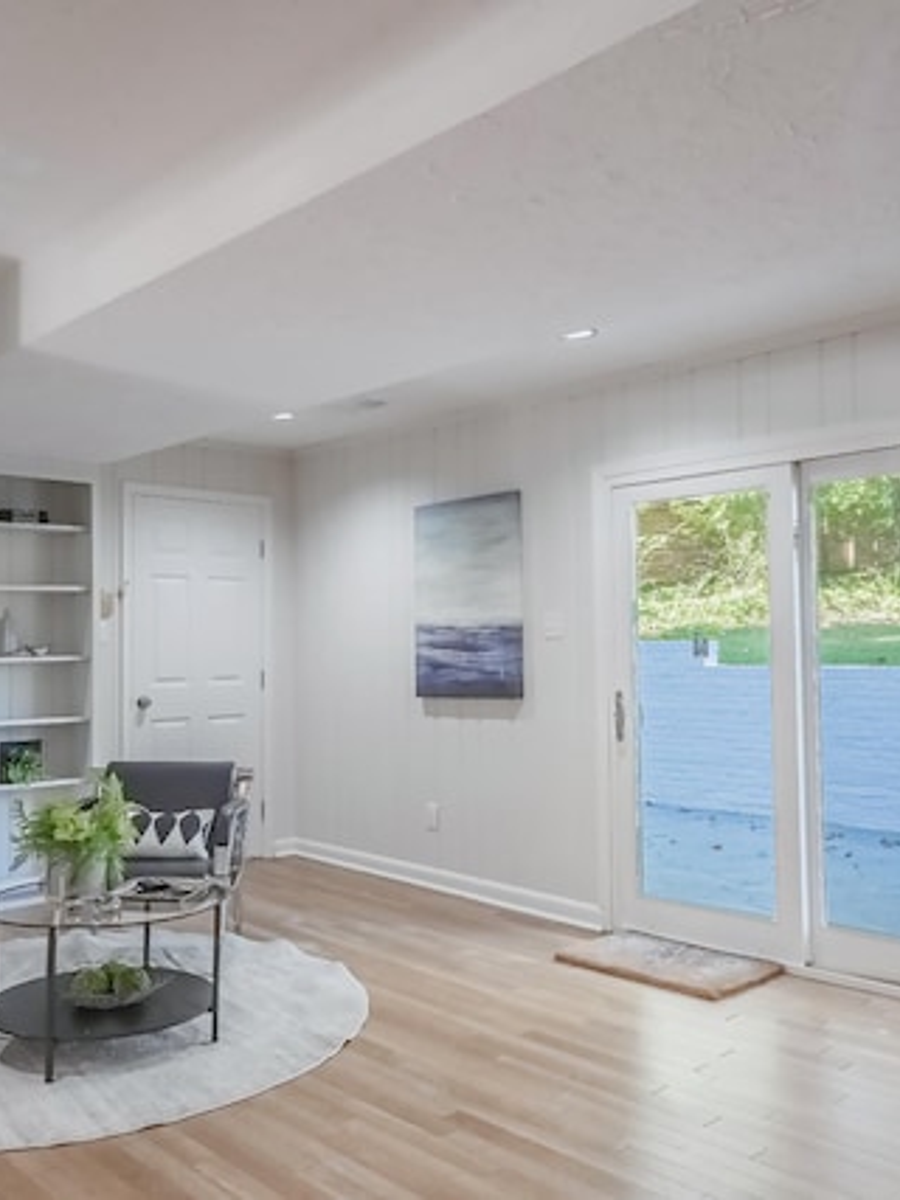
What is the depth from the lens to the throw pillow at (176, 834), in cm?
459.8
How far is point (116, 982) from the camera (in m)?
3.391
